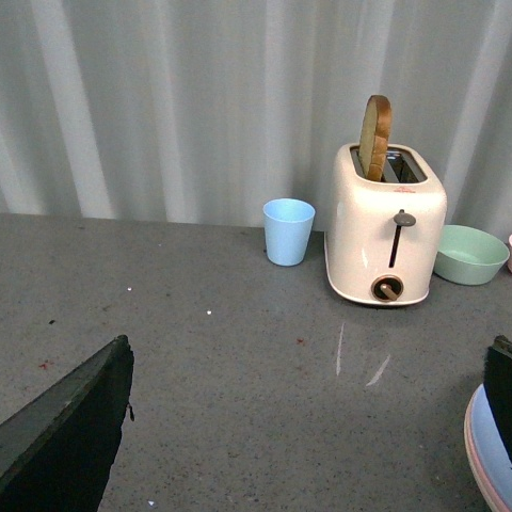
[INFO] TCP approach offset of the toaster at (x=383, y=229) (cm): 38.2
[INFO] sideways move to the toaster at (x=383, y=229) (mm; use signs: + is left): -129
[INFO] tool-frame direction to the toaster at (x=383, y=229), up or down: down
